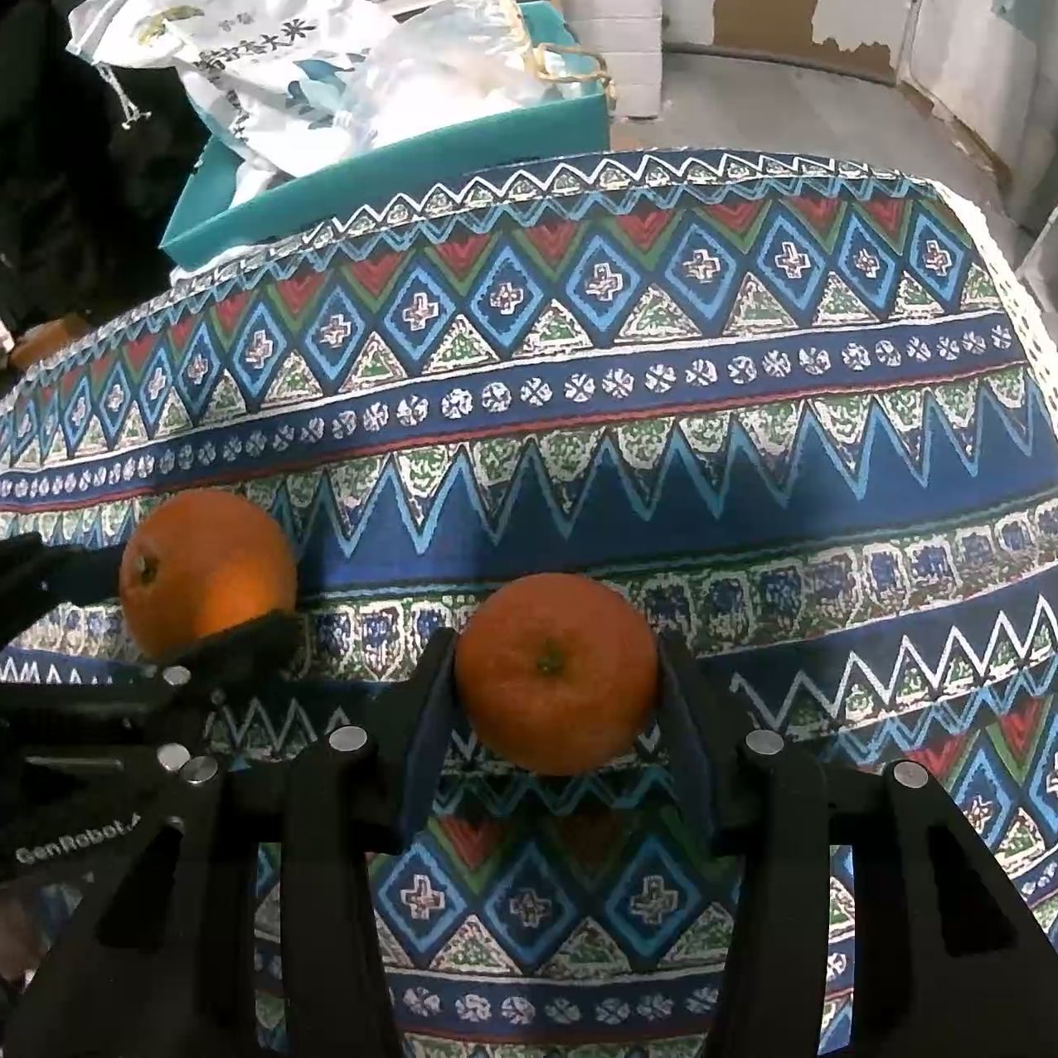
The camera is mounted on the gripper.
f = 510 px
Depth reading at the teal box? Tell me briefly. Maybe 26.4 cm.
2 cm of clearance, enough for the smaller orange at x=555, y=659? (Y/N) N
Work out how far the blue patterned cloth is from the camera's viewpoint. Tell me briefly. 16.2 cm or so.
